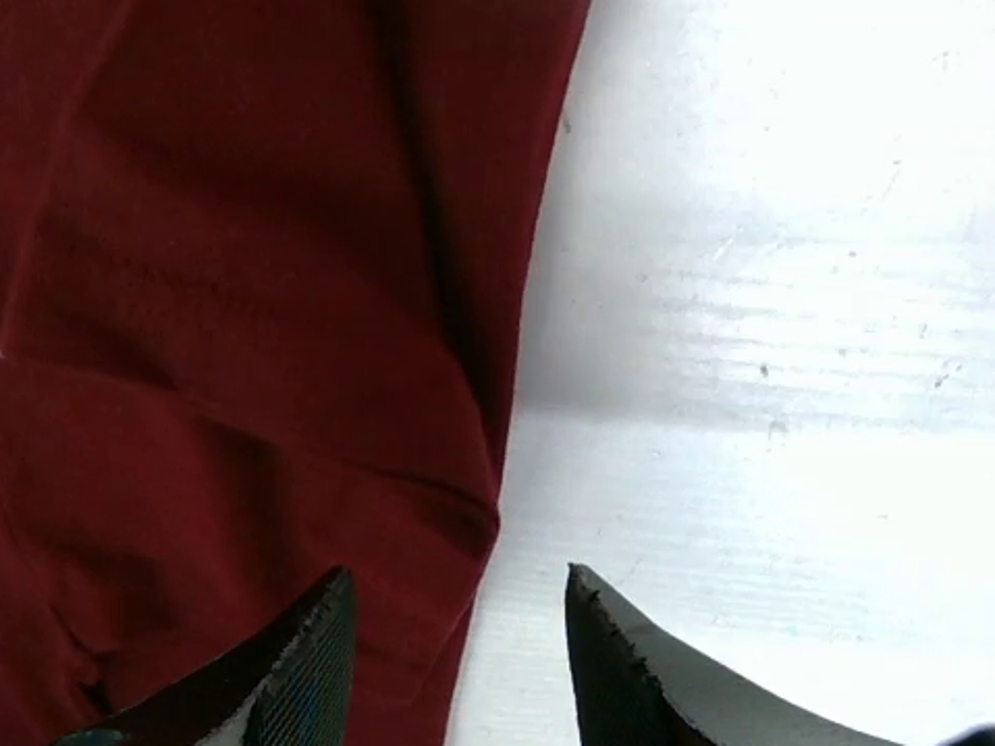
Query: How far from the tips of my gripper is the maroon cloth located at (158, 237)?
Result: 8 centimetres.
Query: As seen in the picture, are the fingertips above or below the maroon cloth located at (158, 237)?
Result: Below.
